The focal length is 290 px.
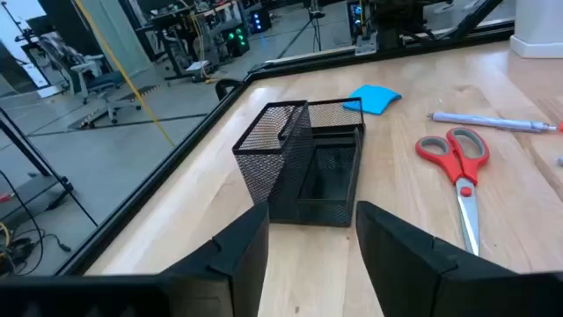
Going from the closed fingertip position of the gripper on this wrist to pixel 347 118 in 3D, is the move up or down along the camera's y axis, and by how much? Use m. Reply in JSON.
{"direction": "up", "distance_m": 0.087}

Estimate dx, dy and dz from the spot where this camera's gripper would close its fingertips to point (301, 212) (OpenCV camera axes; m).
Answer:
(0.008, 0.034, 0.188)

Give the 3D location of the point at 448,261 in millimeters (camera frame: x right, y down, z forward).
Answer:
(36, 22, 61)

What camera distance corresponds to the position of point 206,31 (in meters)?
4.612

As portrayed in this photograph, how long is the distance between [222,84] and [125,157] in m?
2.391

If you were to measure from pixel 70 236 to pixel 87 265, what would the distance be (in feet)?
6.524

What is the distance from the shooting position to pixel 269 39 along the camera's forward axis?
17.527ft

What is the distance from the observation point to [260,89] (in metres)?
0.714

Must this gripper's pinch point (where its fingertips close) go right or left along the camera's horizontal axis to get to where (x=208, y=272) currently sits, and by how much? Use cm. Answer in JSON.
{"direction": "left", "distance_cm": 2.6}

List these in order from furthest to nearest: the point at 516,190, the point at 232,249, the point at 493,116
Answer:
the point at 493,116
the point at 516,190
the point at 232,249

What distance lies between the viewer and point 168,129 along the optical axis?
3.014 m

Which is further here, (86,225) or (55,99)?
(55,99)

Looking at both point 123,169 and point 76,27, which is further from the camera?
point 76,27

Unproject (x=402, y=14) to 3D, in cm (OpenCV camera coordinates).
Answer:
(26.8, -33.1, 63.8)

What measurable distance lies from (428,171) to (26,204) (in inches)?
116.50

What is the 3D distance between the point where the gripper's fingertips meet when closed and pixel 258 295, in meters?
0.037

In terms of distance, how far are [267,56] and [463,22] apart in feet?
13.596

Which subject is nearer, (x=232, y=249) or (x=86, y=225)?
(x=232, y=249)

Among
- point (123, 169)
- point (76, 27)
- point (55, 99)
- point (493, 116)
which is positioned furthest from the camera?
point (55, 99)

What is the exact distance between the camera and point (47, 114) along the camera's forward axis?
14.363 ft

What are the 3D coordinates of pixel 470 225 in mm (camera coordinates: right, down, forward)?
(168, 58, 254)

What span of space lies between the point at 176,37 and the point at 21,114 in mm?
2648

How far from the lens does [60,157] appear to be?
10.218 feet

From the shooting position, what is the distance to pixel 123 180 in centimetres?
231.9

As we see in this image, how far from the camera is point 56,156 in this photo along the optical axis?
3169 mm

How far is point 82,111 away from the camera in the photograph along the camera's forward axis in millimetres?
4178

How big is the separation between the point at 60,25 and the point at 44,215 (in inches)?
107.81
